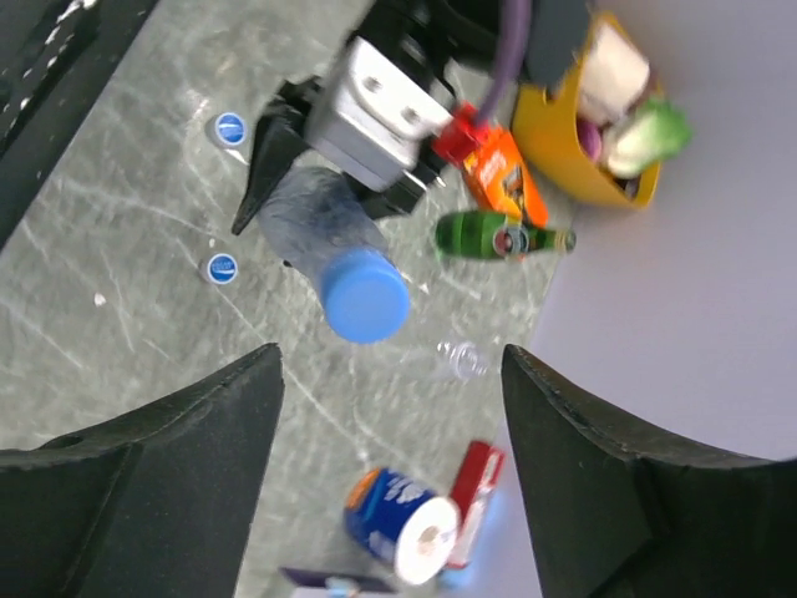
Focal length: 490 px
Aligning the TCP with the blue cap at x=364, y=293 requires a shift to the left.
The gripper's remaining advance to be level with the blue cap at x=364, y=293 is 3cm.
